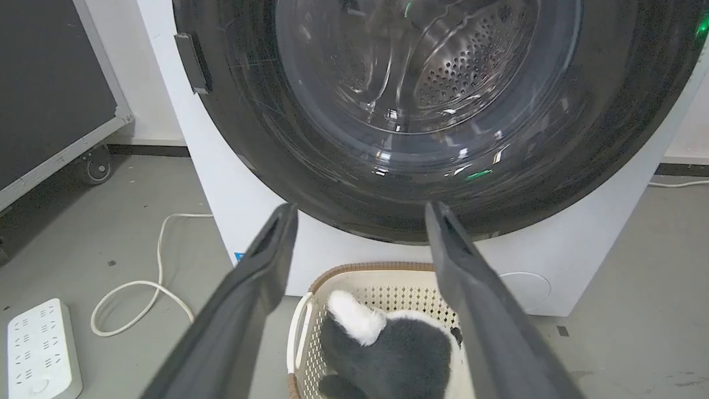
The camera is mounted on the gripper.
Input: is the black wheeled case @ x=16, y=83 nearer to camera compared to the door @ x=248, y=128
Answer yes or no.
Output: No.
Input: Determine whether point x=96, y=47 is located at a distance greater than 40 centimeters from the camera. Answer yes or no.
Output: Yes.
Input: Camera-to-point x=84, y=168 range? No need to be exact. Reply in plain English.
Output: Close to 102 centimeters.
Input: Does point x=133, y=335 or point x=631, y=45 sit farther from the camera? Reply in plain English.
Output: Point x=133, y=335 is further.
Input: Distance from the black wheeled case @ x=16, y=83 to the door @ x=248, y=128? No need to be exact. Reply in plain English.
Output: It comes to 81 centimeters.
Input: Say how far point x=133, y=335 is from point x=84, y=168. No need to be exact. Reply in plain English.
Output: ~69 centimeters
